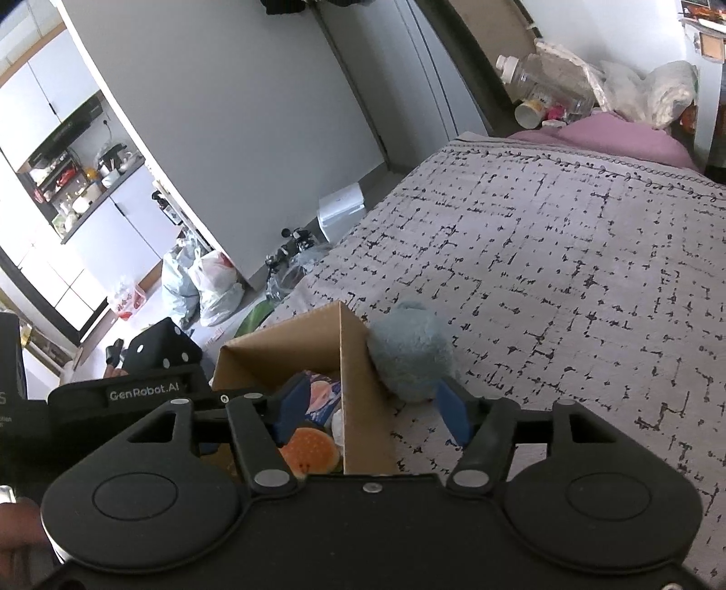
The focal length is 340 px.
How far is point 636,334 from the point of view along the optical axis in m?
0.24

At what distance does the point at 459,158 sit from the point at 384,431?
0.48 metres

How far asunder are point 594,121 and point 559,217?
0.960 feet

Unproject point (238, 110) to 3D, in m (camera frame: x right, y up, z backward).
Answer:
(-0.516, 0.727, -1.092)

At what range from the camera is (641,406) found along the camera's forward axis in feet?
0.64

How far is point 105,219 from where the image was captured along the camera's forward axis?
68.47 inches

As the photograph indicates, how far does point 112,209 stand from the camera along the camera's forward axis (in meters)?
1.75

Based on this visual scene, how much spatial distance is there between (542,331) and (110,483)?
32.9 centimetres

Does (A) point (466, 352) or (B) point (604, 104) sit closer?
(A) point (466, 352)

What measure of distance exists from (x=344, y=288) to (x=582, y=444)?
40.3 centimetres

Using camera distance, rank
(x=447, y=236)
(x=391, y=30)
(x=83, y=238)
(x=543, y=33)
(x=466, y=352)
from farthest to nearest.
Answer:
(x=83, y=238)
(x=391, y=30)
(x=543, y=33)
(x=447, y=236)
(x=466, y=352)

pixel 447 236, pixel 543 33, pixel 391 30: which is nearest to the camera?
pixel 447 236

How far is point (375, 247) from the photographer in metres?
0.48

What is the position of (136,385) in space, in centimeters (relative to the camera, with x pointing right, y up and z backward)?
(-10.4, -3.8, -12.0)

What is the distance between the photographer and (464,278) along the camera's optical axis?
384 millimetres

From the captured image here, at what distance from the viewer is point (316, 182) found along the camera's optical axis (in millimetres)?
1441

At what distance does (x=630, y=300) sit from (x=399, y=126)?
1.37 meters

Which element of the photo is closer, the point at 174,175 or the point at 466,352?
the point at 466,352

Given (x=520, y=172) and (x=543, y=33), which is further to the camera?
(x=543, y=33)

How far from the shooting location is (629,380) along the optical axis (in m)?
0.21

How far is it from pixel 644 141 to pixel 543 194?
258 millimetres

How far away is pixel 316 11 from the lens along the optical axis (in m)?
1.07

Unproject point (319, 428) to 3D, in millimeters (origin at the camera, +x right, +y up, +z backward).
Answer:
(-50, -122, -301)
